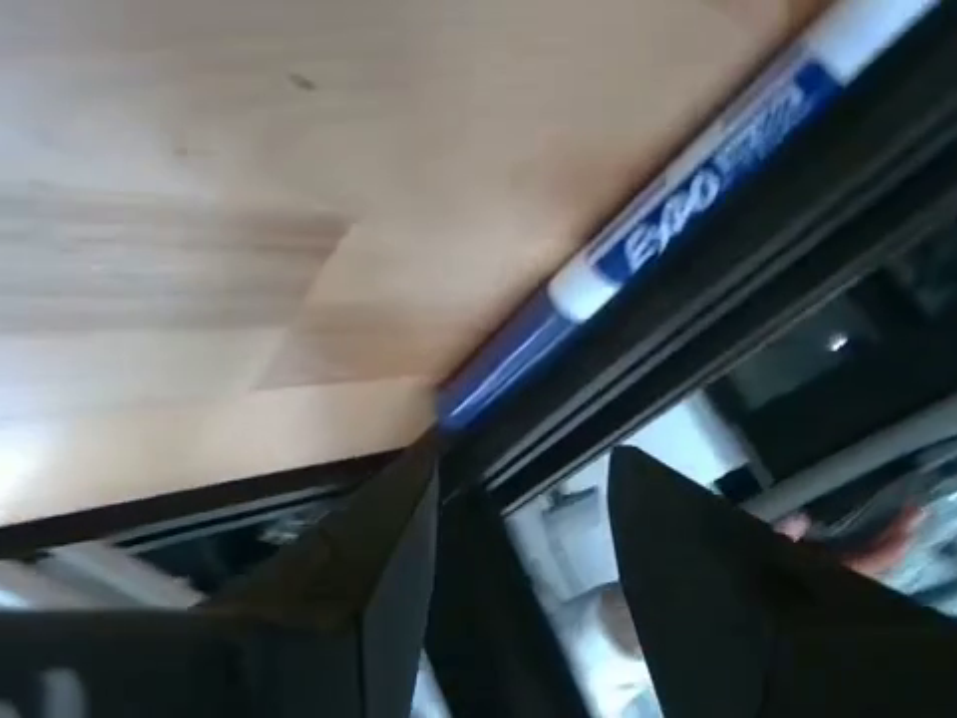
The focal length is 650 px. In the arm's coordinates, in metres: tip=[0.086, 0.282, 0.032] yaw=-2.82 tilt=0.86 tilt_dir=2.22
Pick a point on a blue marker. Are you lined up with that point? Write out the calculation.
Blue marker: pixel (690, 190)
Going straight down, the gripper lands at: (464, 294)
Error right in the image ≈ 0.040 m
Error up in the image ≈ 0.017 m
Image right, in the arm's axes = (cos(yaw), sin(yaw)) = (cos(-2.82), sin(-2.82)) = (-0.949, -0.316)
Image up, in the arm's axes = (-sin(yaw), cos(yaw)) = (0.316, -0.949)
Move = error right × image right + error up × image up = 0.040 × (-0.949, -0.316) + 0.017 × (0.316, -0.949) = (-0.033, -0.029) m
Goal = tip + move = (0.086, 0.282) + (-0.033, -0.029) = (0.053, 0.253) m
Length of the move = √((-0.033)² + (-0.029)²) = 0.044 m
Lined up (within 0.02 m)? 0.044 ≥ 0.02, so no
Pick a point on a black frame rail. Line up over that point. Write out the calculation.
Black frame rail: pixel (872, 138)
Going straight down, the gripper lands at: (464, 294)
Error right in the image ≈ 0.074 m
Error up in the image ≈ 0.021 m
Image right, in the arm's axes = (cos(yaw), sin(yaw)) = (cos(-2.82), sin(-2.82)) = (-0.949, -0.316)
Image up, in the arm's axes = (-sin(yaw), cos(yaw)) = (0.316, -0.949)
Move = error right × image right + error up × image up = 0.074 × (-0.949, -0.316) + 0.021 × (0.316, -0.949) = (-0.064, -0.043) m
Goal = tip + move = (0.086, 0.282) + (-0.064, -0.043) = (0.022, 0.239) m
Length of the move = √((-0.064)² + (-0.043)²) = 0.077 m
Lined up before moving (within 0.02 m)? 0.077 ≥ 0.02, so no
